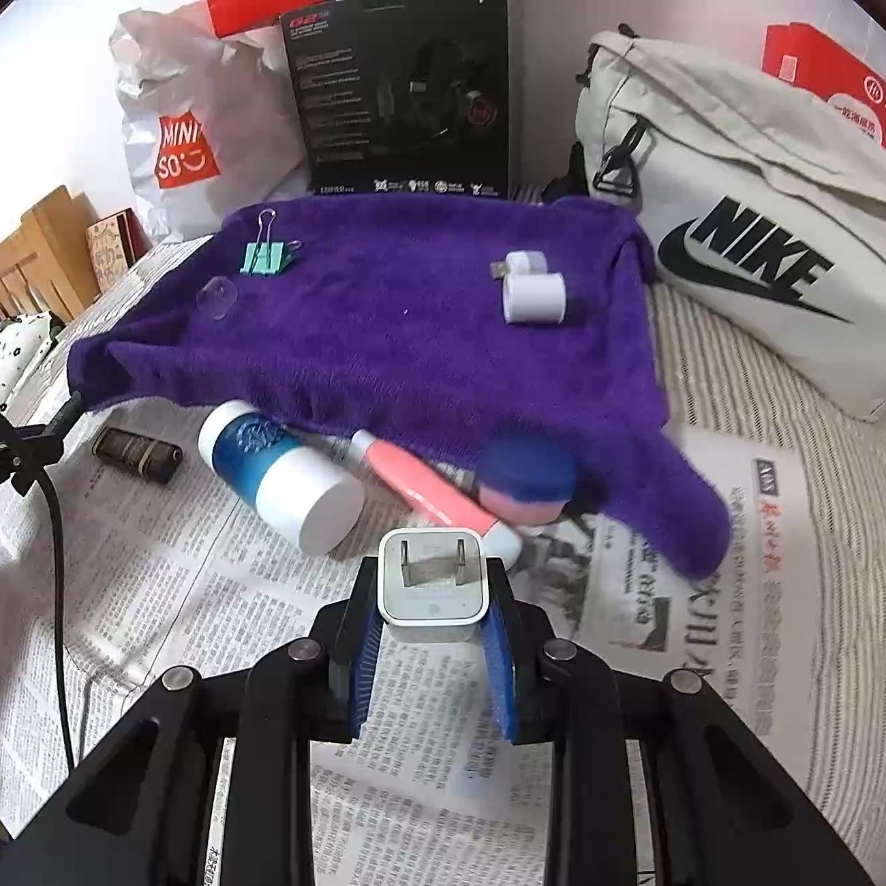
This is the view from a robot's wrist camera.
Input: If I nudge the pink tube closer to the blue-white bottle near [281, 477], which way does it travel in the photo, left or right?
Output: left
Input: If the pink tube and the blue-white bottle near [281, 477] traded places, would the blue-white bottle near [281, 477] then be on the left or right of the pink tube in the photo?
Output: right
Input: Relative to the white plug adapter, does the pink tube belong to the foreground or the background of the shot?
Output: the background
